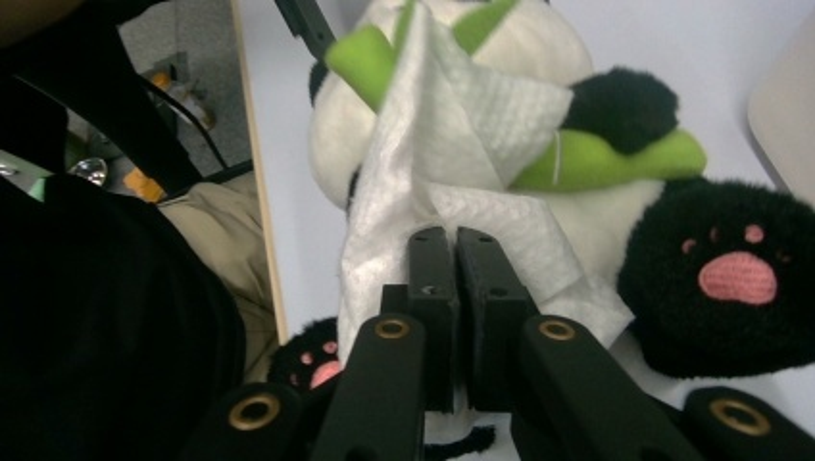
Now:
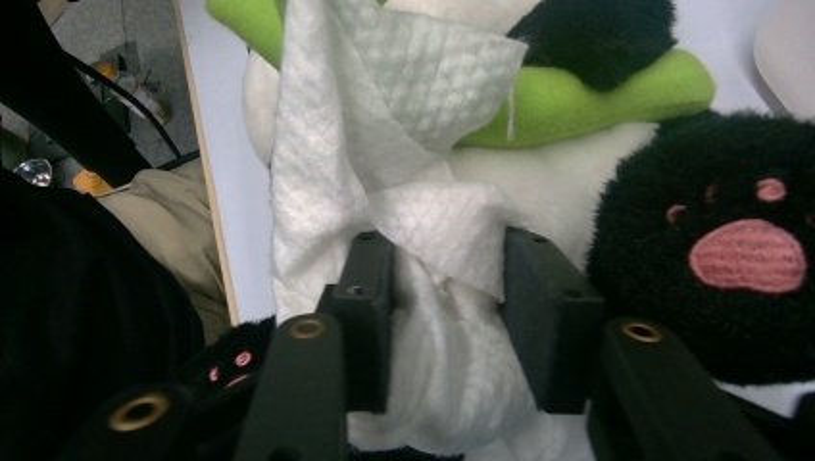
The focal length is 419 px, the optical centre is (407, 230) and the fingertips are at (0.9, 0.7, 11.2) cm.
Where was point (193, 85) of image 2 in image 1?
[250, 103]
